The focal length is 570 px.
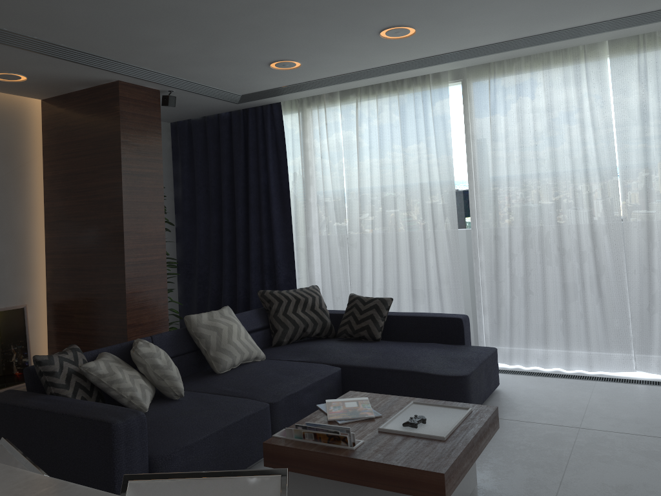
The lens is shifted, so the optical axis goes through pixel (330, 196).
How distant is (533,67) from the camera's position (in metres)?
4.70

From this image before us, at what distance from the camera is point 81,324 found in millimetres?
4907

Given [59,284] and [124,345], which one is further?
[59,284]

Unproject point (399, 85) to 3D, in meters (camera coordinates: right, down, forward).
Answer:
(0.64, -1.04, 5.31)

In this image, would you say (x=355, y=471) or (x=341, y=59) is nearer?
(x=355, y=471)

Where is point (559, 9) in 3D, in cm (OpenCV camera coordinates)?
(147, -120, 365)

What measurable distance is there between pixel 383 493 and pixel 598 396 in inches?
90.2

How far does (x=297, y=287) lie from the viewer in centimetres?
585

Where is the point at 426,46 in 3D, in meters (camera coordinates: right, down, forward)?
(0.72, -1.13, 4.28)

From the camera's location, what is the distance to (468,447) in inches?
90.1

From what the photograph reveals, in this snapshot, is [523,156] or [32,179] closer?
[523,156]

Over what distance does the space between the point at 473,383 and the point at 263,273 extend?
9.50 ft

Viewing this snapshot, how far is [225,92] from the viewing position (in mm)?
5343

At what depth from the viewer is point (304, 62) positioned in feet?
14.8

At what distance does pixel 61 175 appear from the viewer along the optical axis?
5081 millimetres

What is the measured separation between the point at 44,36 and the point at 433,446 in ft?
10.9

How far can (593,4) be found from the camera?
3.59m

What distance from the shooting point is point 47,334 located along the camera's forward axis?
5.14m

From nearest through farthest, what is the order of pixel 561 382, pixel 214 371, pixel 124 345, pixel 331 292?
pixel 124 345, pixel 214 371, pixel 561 382, pixel 331 292

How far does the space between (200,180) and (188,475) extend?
532cm

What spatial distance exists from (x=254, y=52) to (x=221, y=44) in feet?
0.96

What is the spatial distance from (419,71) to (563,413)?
9.51ft

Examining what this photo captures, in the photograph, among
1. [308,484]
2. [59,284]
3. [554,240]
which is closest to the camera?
[308,484]
